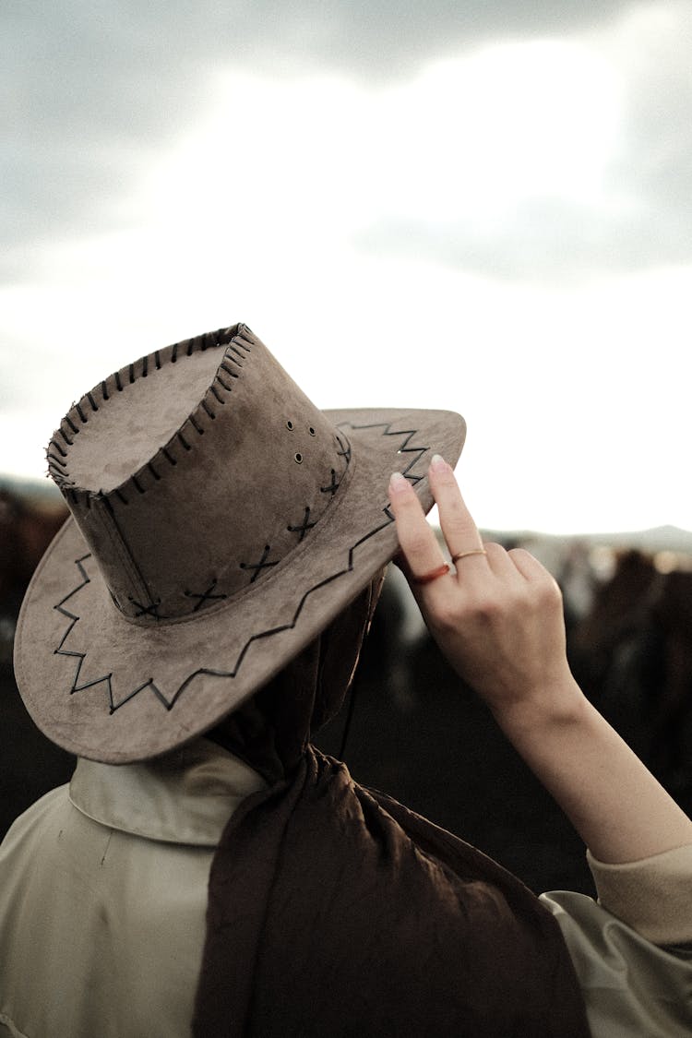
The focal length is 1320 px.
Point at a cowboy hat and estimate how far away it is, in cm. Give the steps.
Position in the image: (205, 542)
Edges: (40, 725), (319, 411)
Size in the image = sqrt((319 - 40)^2 + (725 - 411)^2) = 420 px
True size: about 28.0 cm
Distance = focal length * true size / size in the image = 1320 * 28.0 / 420 = 88.0 cm
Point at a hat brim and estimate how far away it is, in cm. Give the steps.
Position in the image: (226, 639)
Edges: (36, 723), (463, 443)
Size in the image = sqrt((463 - 36)^2 + (723 - 443)^2) = 511 px
True size: about 34.0 cm
Distance = focal length * true size / size in the image = 1320 * 34.0 / 511 = 87.8 cm
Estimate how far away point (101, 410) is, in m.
0.96
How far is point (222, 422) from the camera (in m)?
0.85
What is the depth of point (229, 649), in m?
0.84
